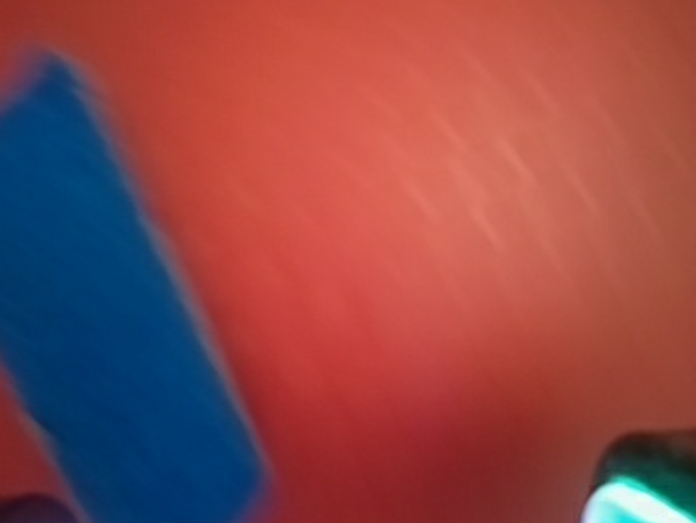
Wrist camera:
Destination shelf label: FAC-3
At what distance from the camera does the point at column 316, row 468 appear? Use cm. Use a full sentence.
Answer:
The camera sees the point at column 316, row 468 at a depth of 10.8 centimetres.
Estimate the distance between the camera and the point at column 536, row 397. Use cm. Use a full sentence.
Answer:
From the viewpoint of this photo, the point at column 536, row 397 is 10.8 centimetres away.
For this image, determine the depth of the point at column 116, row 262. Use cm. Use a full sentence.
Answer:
Relative to the camera, the point at column 116, row 262 sits at a depth of 11.0 centimetres.
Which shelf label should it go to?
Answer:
Shelf FAC-3
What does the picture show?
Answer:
A blurry view of a blue rectangular object on a reddish surface, with dark gripper parts at the bottom corners.
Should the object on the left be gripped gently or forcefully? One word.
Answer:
Gently
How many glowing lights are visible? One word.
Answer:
One
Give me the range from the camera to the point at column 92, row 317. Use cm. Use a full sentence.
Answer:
The photo places the point at column 92, row 317 at a depth of 10.9 centimetres.
